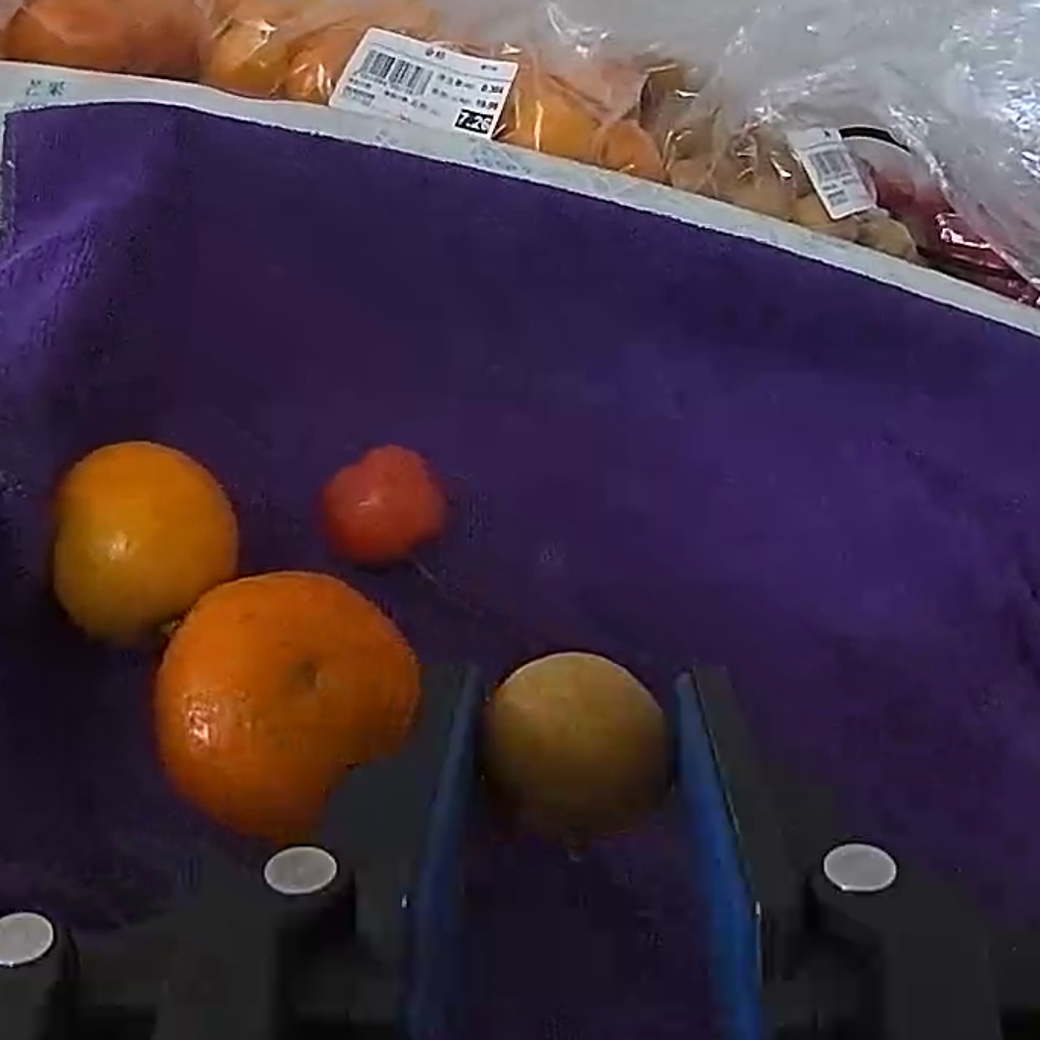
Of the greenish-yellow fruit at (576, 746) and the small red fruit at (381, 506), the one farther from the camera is the small red fruit.
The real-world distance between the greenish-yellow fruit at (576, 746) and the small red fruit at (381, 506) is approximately 7.0 centimetres.
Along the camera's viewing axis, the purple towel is 25.1 centimetres out.
